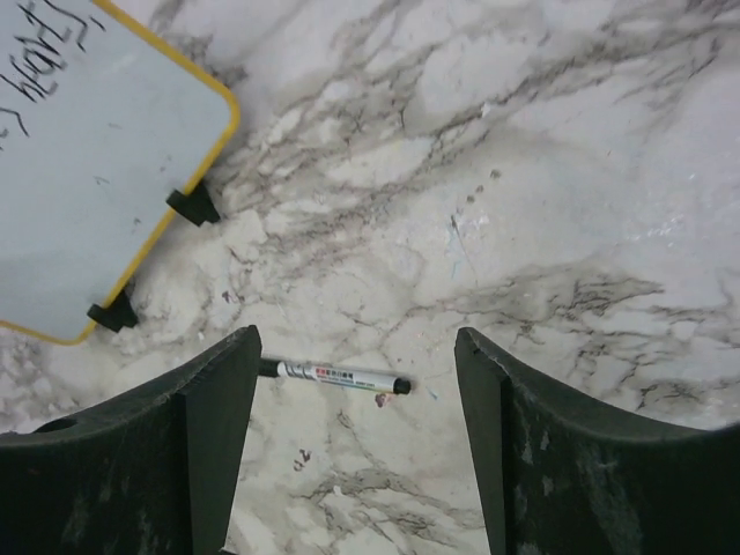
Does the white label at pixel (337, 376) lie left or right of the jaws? Left.
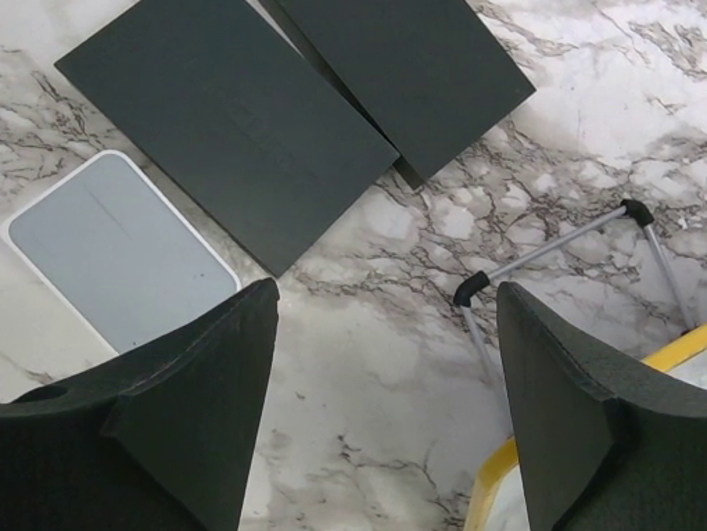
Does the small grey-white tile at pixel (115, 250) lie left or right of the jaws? Left.
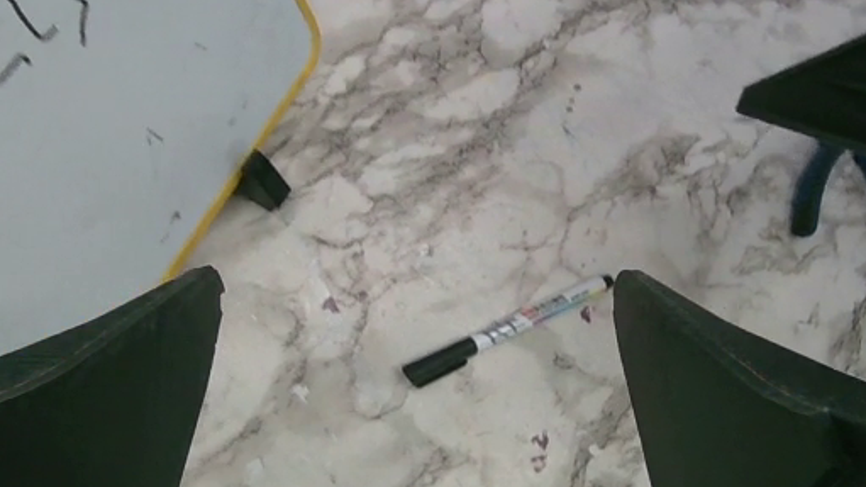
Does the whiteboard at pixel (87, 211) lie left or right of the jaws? Left.
